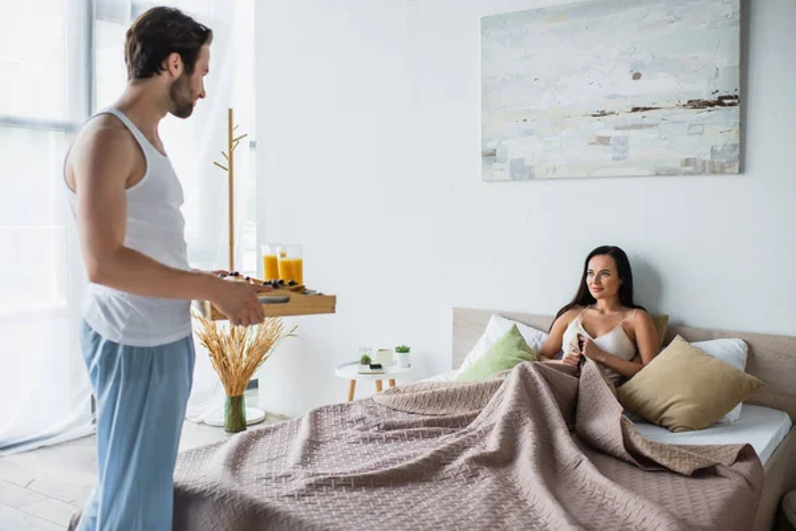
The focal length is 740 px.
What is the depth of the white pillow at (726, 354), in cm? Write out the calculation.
Edge pixels: (706, 339), (735, 421)
Actual size ≈ 33.9 cm
Size in pixels = sqrt((735 - 706)^2 + (421 - 339)^2) = 87 px
Depth = focal length * actual size / size in pixels = 740 * 33.9 / 87 = 288.3 cm
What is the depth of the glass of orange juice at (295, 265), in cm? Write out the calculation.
Edge pixels: (297, 244), (298, 285)
Actual size ≈ 11.4 cm
Size in pixels = sqrt((298 - 297)^2 + (285 - 244)^2) = 41 px
Depth = focal length * actual size / size in pixels = 740 * 11.4 / 41 = 205.8 cm
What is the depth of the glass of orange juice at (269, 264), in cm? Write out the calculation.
Edge pixels: (270, 243), (270, 281)
Actual size ≈ 11.2 cm
Size in pixels = 281 - 243 = 38 px
Depth = focal length * actual size / size in pixels = 740 * 11.2 / 38 = 218.1 cm
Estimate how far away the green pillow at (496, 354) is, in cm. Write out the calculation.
Edge pixels: (455, 380), (516, 325)
Actual size ≈ 34.9 cm
Size in pixels = sqrt((516 - 455)^2 + (380 - 325)^2) = 82 px
Depth = focal length * actual size / size in pixels = 740 * 34.9 / 82 = 315.0 cm
